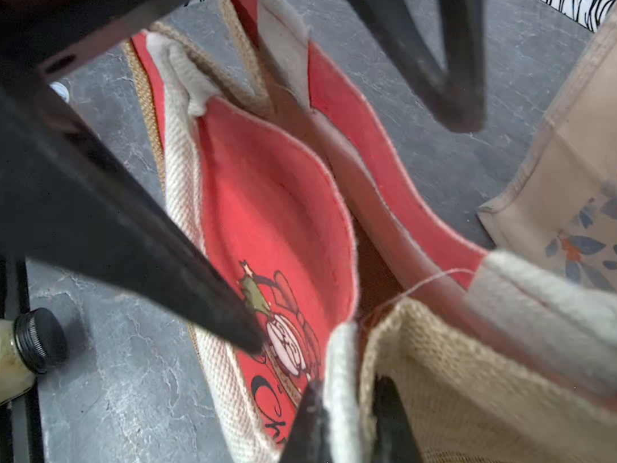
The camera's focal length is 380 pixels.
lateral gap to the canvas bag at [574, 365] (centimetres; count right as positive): 4.5
